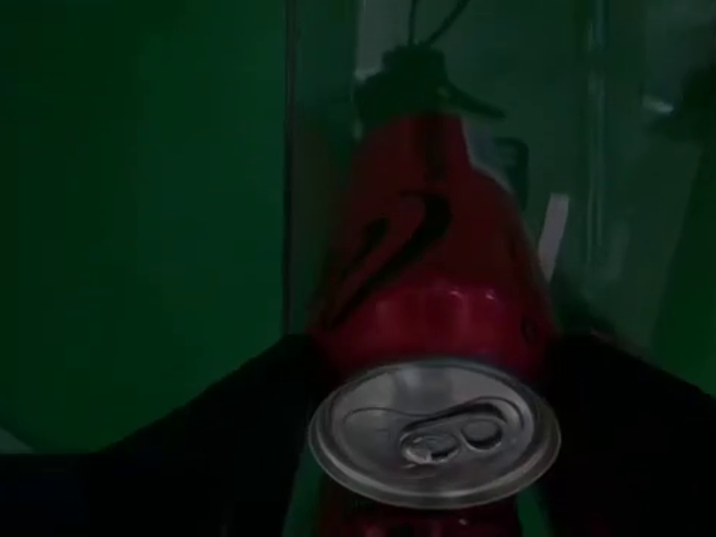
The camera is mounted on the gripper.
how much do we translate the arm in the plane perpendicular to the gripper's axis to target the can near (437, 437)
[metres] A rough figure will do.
0.00 metres right and 0.01 metres down

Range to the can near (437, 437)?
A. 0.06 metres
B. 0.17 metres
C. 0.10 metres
C.

